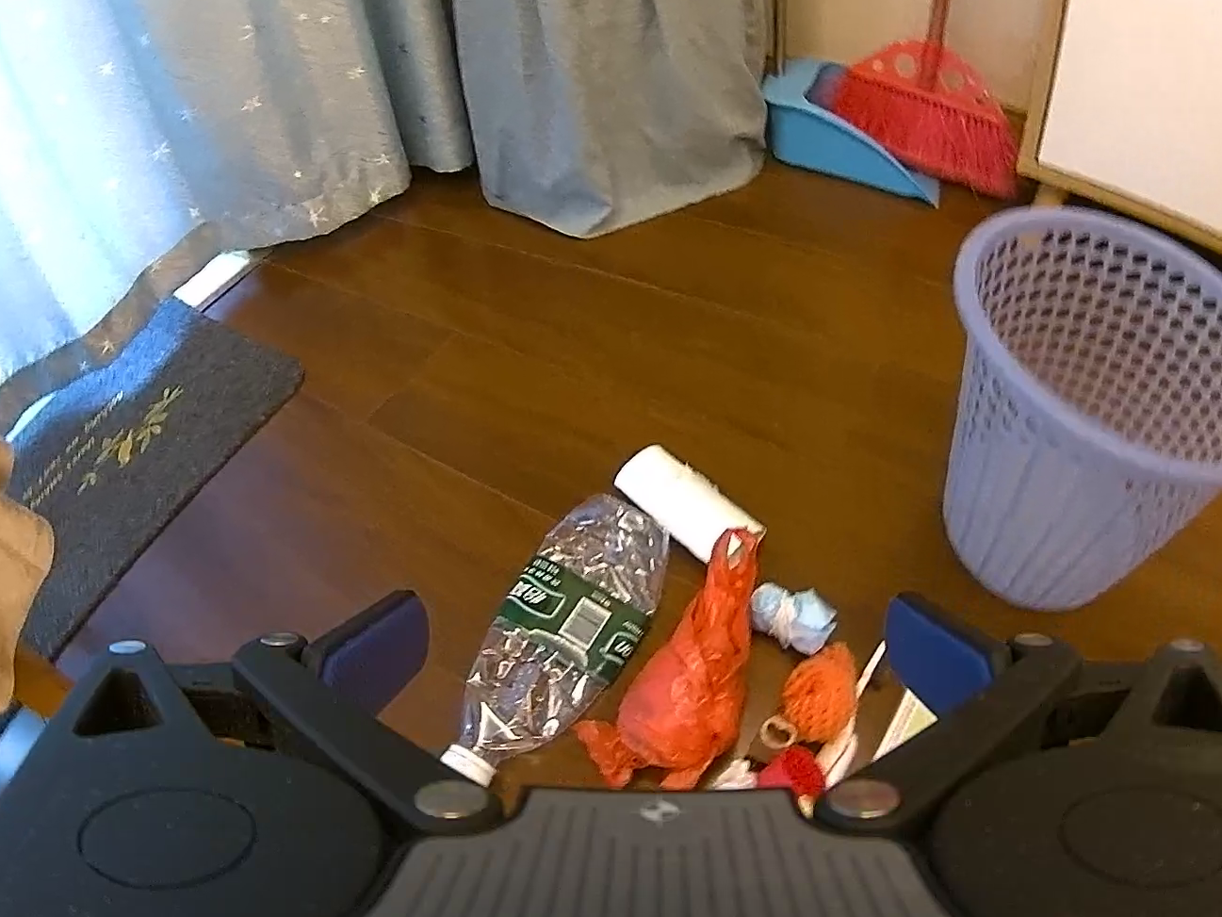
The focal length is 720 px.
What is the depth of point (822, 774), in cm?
38.1
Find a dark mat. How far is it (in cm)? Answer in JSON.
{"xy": [141, 441], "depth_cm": 60.1}
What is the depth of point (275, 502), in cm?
57.4
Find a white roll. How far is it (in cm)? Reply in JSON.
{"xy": [688, 512], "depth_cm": 52.5}
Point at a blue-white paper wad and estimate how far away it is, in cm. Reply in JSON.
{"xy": [796, 615], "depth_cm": 46.8}
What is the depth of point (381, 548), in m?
0.543
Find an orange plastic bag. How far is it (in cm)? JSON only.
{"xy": [697, 677], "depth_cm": 39.8}
